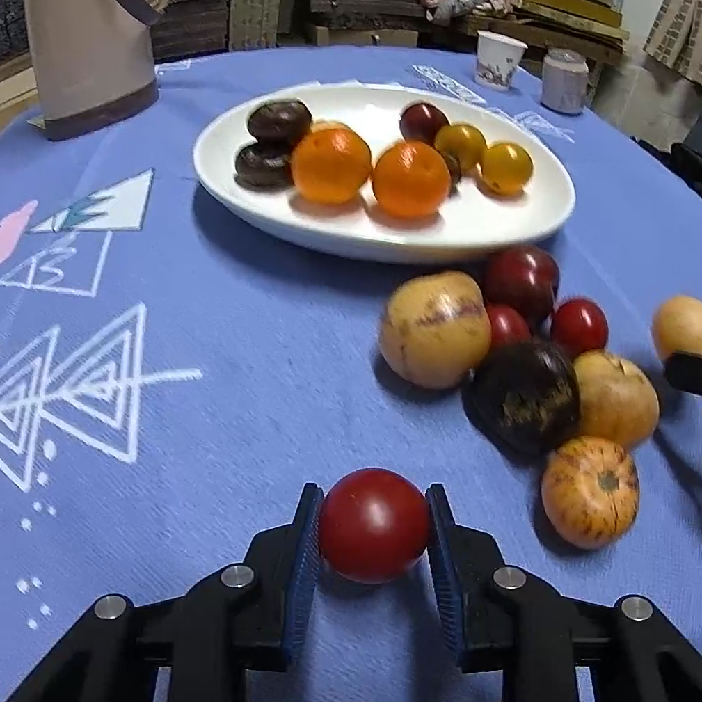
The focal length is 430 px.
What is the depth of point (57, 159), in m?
0.31
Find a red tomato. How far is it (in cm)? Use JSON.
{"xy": [374, 525], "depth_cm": 10.3}
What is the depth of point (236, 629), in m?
0.07
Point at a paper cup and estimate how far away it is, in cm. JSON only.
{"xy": [499, 58], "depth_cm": 45.4}
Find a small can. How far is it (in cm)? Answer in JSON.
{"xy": [565, 81], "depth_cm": 43.1}
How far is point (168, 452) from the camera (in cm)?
15.3
